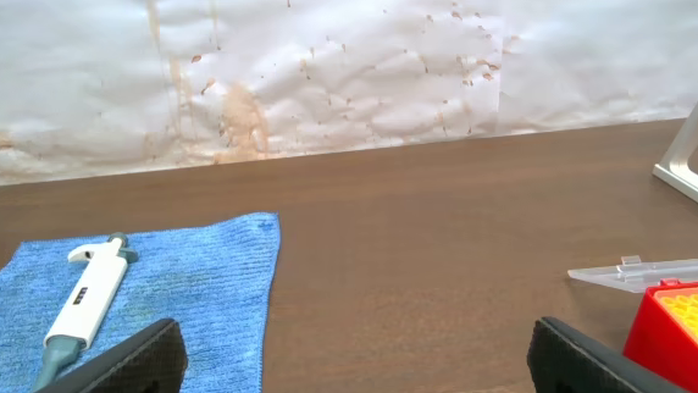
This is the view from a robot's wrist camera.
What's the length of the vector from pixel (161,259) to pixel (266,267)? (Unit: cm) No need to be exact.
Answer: ~12cm
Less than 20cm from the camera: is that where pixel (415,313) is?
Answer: No
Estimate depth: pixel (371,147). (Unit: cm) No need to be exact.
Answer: Close to 62cm.
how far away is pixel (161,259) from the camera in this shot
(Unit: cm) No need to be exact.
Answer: About 41cm.
